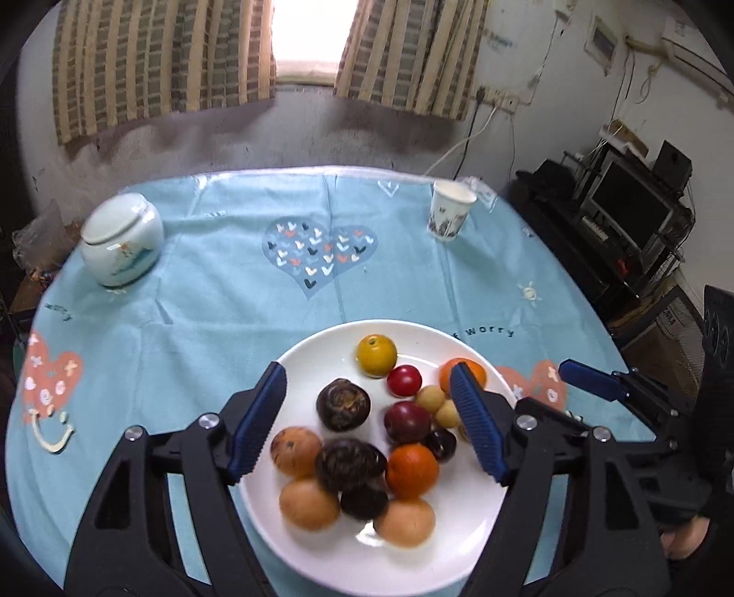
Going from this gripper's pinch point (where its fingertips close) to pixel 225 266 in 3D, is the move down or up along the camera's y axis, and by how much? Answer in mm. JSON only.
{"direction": "up", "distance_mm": 67}

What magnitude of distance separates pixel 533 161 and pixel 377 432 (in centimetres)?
139.7

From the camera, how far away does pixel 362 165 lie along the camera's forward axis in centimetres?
101.3

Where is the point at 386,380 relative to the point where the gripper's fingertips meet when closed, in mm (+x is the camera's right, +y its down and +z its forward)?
(19, 48, 123)

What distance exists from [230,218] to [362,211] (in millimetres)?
216

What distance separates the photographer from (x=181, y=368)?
231 millimetres

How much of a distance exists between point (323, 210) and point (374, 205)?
3.60 inches

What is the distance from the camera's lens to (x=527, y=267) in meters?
0.425

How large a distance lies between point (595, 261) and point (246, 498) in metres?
1.168

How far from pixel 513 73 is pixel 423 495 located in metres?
1.318

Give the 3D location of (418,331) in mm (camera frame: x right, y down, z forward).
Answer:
(52, 40, 277)

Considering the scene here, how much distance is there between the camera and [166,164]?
2.499ft

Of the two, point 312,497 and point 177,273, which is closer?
point 312,497

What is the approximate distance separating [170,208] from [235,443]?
0.478m

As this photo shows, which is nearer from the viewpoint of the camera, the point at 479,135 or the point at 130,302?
the point at 130,302

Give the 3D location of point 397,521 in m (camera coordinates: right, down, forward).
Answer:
(0.023, 0.167, 0.153)

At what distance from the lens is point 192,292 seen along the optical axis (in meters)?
0.295

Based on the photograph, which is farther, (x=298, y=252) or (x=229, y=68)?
(x=229, y=68)

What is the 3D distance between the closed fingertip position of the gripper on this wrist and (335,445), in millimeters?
83

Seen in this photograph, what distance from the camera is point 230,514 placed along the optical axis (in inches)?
1.68

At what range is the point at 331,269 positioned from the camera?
1.193ft

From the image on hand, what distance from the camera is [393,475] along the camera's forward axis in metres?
0.176

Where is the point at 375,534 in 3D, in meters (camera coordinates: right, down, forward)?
(0.007, 0.196, 0.164)

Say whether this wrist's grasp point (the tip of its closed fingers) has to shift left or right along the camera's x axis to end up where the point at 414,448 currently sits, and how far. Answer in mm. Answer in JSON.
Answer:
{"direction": "right", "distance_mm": 36}

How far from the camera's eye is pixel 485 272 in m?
0.409

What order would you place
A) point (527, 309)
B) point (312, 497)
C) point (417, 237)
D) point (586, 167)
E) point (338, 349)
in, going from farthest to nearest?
point (586, 167)
point (417, 237)
point (527, 309)
point (338, 349)
point (312, 497)

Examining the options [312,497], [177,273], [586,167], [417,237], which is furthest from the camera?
[586,167]
